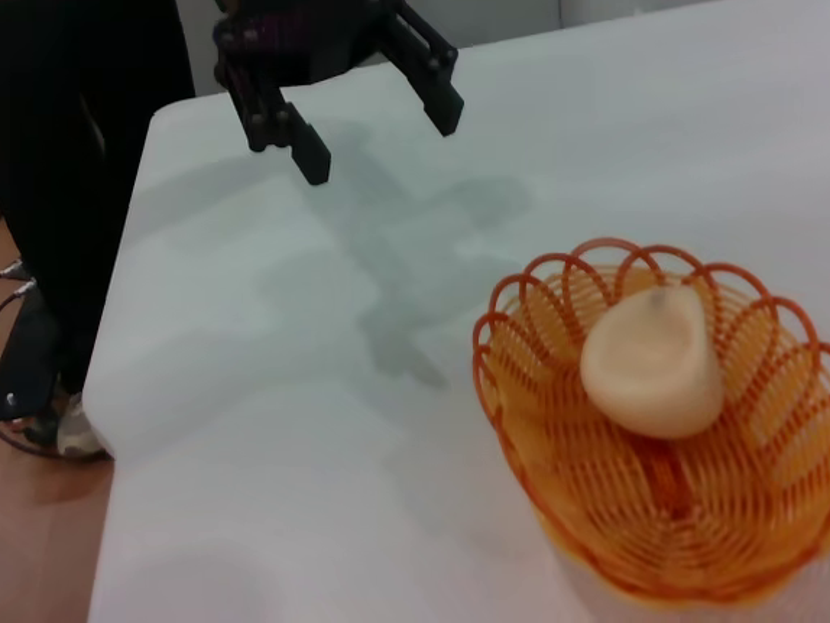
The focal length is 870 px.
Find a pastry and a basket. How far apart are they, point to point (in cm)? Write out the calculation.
Pastry: pixel (654, 362), depth ≈ 35.2 cm
Basket: pixel (621, 536), depth ≈ 33.0 cm
Difference across the image ≈ 6.6 cm
Depth difference = 35.2 − 33.0 = 2.2 cm
Total distance = √(difference across the image² + depth difference²) = √(6.6² + 2.2²) = 7.0 cm
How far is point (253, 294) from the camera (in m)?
0.524
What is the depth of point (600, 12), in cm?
146.3
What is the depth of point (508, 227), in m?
0.554
